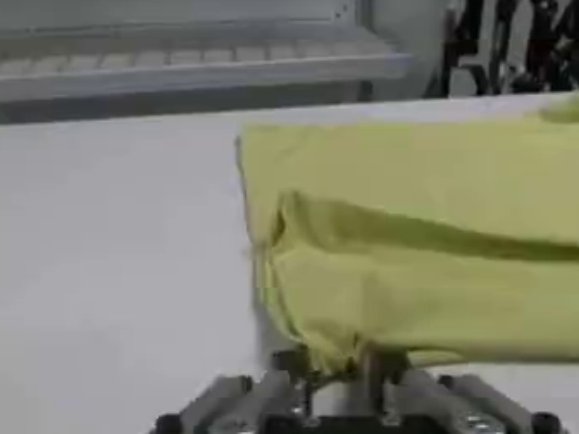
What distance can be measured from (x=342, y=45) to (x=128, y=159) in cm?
72.8

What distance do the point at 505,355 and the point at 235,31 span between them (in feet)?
3.475

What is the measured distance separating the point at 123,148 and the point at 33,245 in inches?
5.63

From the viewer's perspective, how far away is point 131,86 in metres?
0.928

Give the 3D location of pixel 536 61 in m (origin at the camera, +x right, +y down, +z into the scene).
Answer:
(0.462, -0.291, 1.049)

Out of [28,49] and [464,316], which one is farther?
[28,49]

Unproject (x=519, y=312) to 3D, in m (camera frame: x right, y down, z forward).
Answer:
(0.105, 0.043, 0.254)

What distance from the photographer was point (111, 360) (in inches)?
9.34

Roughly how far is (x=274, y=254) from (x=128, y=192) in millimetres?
136

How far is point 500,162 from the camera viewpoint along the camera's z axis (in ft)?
1.327

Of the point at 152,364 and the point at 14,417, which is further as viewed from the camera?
the point at 152,364

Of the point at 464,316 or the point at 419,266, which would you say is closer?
the point at 464,316

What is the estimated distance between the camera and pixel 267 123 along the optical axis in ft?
1.629

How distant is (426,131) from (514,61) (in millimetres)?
755

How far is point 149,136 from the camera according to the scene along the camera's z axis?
0.470 metres

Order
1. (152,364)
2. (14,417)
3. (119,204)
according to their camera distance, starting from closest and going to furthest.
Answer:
(14,417) < (152,364) < (119,204)

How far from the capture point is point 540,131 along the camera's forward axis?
45.9 centimetres

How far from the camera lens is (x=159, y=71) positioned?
922mm

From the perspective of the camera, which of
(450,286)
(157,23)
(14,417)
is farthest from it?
(157,23)

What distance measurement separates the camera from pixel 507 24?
3.536 ft

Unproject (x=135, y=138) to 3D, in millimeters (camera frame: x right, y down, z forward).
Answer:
(-126, -64, 470)

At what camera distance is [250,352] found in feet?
0.785

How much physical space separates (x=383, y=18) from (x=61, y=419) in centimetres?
107.6
